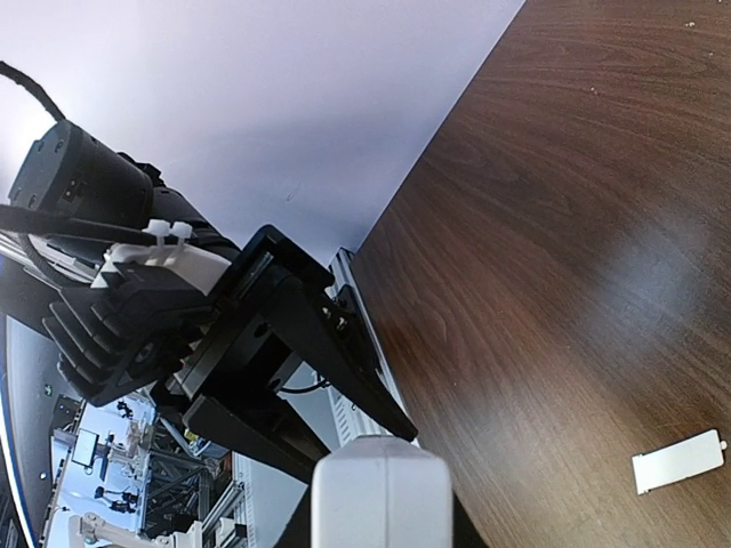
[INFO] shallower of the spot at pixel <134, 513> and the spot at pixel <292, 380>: The spot at pixel <292, 380>.
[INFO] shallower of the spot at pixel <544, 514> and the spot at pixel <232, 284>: The spot at pixel <232, 284>.
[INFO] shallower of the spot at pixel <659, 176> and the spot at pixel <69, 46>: The spot at pixel <659, 176>.
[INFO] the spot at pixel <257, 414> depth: 0.161 m.
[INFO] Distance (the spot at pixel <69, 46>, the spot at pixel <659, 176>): 0.825 m.
